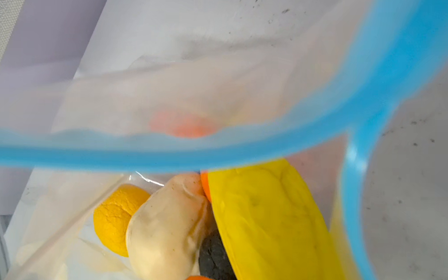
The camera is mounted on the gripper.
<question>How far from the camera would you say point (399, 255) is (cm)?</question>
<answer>19.5 centimeters</answer>
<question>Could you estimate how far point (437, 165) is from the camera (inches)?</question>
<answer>7.8 inches</answer>
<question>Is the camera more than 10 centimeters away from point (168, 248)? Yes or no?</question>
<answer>Yes</answer>
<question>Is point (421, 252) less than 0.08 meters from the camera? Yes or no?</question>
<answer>No</answer>
